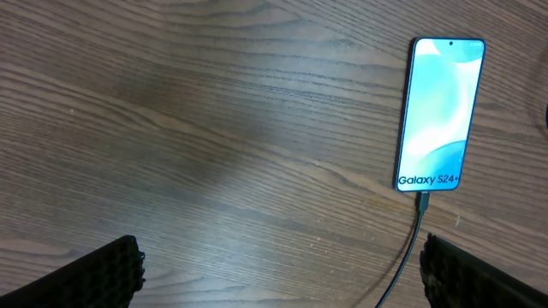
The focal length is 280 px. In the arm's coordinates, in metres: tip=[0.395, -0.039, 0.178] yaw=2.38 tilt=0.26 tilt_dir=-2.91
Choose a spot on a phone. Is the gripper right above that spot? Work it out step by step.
Phone: pixel (446, 58)
Spot straight below the gripper: (246, 144)
Offset right in the image ≈ 0.195 m
Offset up in the image ≈ 0.085 m
Image right, in the arm's axes = (cos(yaw), sin(yaw)) = (cos(2.38), sin(2.38)) = (-0.724, 0.690)
Image up, in the arm's axes = (-sin(yaw), cos(yaw)) = (-0.690, -0.724)
Move = offset right × image right + offset up × image up = 0.195 × (-0.724, 0.690) + 0.085 × (-0.690, -0.724) = (-0.200, 0.073) m
Target = tip + move = (0.395, -0.039) + (-0.200, 0.073) = (0.195, 0.034) m
Distance to move = √((-0.200)² + 0.073²) = 0.213 m
Lined up (within 0.02 m)? 0.213 ≥ 0.02, so no
